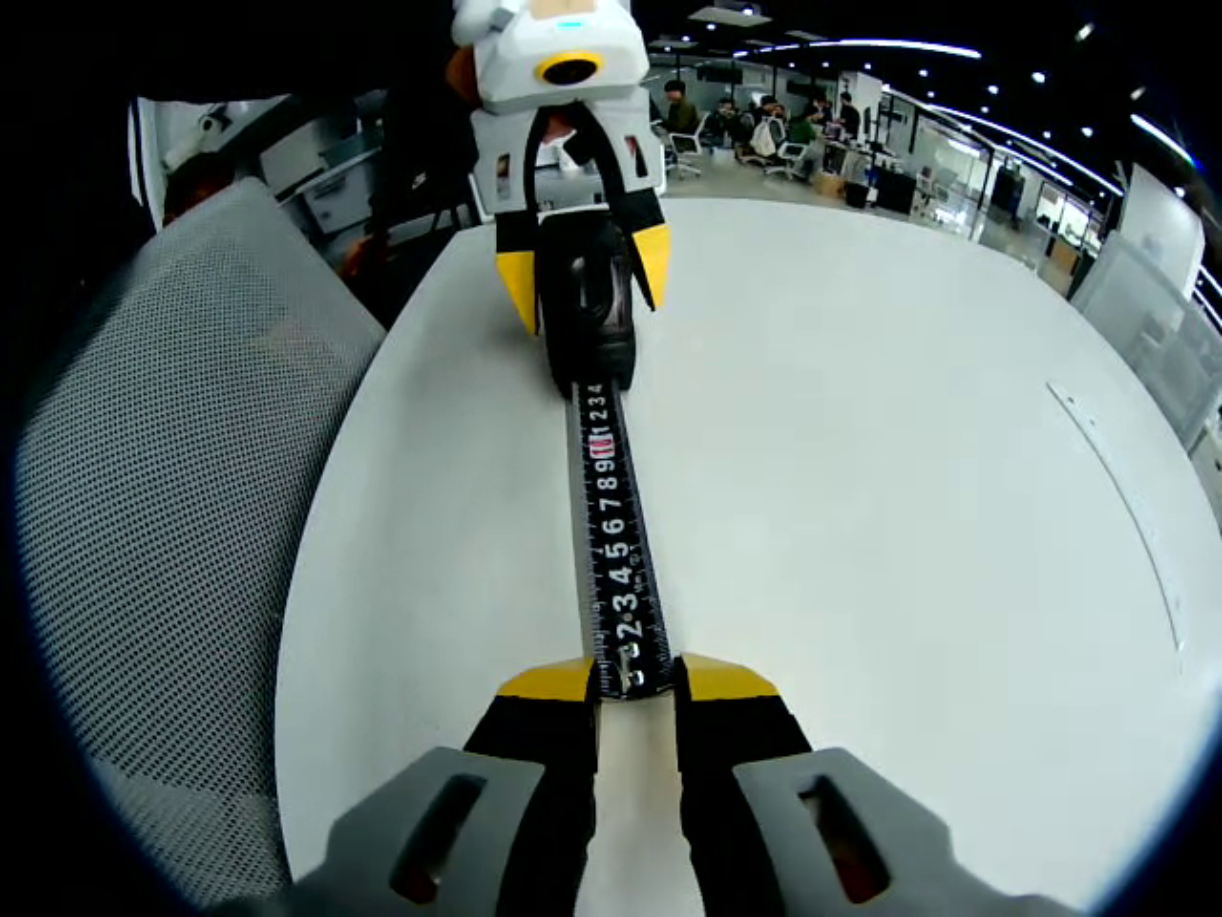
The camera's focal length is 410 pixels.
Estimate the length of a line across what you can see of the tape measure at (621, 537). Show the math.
Actual span ~ 2.2 cm
Opposite edges: (585, 544), (645, 534)
Apparent span = sqrt((645 - 585)**2 + (544 - 534)**2) = 61 px
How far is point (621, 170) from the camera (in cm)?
16.9
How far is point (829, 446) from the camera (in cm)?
18.3
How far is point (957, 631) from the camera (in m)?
0.117
